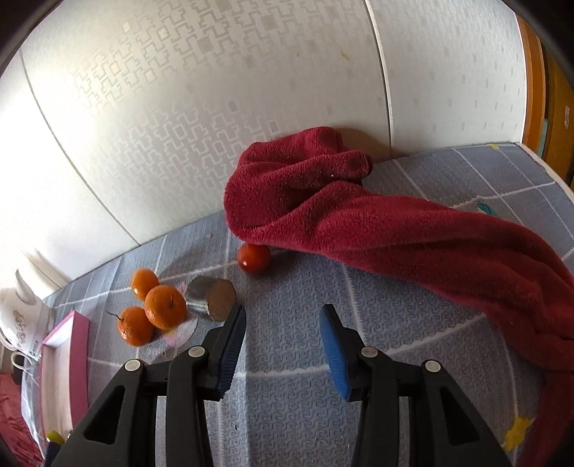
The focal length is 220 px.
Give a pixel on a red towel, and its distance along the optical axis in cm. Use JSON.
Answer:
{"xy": [377, 223], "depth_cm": 12.6}

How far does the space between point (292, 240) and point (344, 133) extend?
0.156 metres

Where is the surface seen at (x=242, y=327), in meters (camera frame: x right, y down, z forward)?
(-0.020, 0.039, 0.106)

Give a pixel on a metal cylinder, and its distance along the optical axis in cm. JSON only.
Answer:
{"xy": [212, 298], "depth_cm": 15.2}

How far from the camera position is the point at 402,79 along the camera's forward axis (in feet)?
0.541

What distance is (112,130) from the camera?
0.169 meters

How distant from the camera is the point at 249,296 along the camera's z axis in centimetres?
18.0

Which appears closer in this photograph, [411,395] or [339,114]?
[411,395]

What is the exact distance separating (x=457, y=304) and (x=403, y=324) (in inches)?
1.81

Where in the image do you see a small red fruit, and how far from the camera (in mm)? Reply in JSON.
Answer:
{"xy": [254, 258], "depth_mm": 178}

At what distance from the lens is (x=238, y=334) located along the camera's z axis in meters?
0.097

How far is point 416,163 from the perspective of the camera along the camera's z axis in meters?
0.219

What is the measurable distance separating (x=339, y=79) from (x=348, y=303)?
0.704 ft

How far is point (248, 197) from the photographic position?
0.512ft

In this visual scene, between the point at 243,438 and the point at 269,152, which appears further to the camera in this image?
the point at 269,152

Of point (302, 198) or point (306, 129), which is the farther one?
point (306, 129)

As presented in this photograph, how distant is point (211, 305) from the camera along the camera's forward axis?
15.1 cm

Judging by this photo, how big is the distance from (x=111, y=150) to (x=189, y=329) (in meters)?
0.228

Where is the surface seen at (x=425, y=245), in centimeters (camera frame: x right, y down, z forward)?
(8.9, -0.3, 11.6)

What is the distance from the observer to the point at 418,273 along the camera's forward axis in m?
0.119
